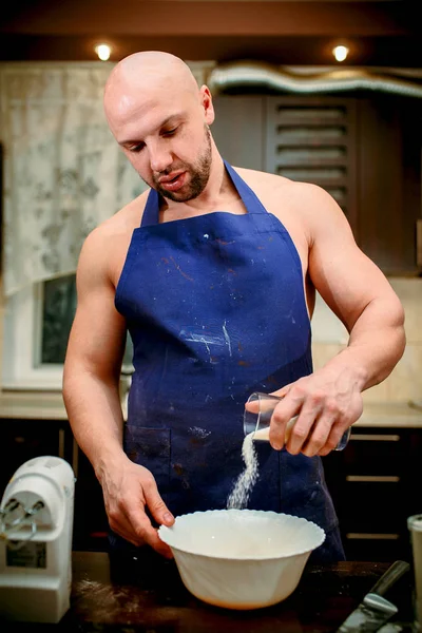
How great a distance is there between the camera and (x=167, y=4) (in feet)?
10.8

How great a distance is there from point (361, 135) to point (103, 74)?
4.67 ft

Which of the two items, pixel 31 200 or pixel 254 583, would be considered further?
pixel 31 200

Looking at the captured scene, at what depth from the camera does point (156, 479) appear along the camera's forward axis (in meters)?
1.46

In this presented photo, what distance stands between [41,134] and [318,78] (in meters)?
1.51

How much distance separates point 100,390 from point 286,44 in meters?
2.47

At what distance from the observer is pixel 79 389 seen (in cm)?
154

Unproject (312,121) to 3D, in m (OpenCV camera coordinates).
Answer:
(0.52, -0.99, 3.37)

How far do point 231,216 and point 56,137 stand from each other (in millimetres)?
2366

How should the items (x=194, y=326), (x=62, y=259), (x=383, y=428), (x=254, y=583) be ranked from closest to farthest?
(x=254, y=583), (x=194, y=326), (x=383, y=428), (x=62, y=259)

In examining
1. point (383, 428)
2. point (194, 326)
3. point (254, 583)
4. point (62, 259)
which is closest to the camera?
point (254, 583)

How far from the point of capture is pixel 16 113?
11.9 feet

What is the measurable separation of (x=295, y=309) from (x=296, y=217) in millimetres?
242

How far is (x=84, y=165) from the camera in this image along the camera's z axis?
11.8 ft

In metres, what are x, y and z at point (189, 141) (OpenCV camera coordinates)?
(-0.05, -0.39, 1.47)

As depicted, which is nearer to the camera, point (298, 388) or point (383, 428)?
point (298, 388)

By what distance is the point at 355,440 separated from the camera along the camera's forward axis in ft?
9.51

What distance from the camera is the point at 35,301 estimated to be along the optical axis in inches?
150

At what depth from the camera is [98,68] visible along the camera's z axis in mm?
3627

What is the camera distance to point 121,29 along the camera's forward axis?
328 cm

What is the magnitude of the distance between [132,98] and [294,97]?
83.5 inches

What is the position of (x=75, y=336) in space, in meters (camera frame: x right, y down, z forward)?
(-0.33, 0.05, 1.61)
